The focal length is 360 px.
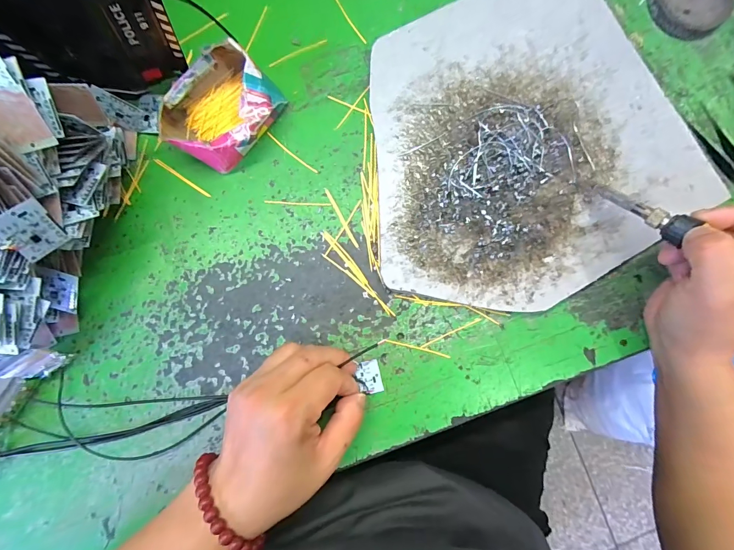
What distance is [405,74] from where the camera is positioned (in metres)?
0.294

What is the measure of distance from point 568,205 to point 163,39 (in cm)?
32.0

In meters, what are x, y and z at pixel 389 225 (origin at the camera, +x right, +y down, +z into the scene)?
(0.017, -0.039, 0.278)

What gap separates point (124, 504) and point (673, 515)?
404 mm

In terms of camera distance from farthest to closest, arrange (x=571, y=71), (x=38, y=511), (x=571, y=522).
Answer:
(x=571, y=522) → (x=571, y=71) → (x=38, y=511)

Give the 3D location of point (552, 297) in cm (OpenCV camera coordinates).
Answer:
(14.3, 1.7, 27.7)

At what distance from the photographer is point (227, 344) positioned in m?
0.276

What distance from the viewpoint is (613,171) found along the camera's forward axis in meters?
0.292

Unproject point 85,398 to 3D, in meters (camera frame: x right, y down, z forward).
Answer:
(-0.206, 0.090, 0.263)

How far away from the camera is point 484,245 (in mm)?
279

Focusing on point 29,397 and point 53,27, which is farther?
point 29,397

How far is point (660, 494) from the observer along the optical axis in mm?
281

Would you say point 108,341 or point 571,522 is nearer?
point 108,341

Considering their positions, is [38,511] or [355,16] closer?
[38,511]

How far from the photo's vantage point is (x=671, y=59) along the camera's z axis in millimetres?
317

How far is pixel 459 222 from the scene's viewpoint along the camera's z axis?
28.1 cm

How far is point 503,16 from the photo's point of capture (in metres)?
0.300

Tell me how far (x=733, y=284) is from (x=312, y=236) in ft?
0.891

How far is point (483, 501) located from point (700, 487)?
0.154m

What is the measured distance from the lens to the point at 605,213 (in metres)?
0.286

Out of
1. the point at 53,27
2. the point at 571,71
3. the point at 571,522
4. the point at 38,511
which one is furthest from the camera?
the point at 571,522

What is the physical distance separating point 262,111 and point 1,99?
0.144 metres

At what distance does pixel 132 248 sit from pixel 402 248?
8.23 inches
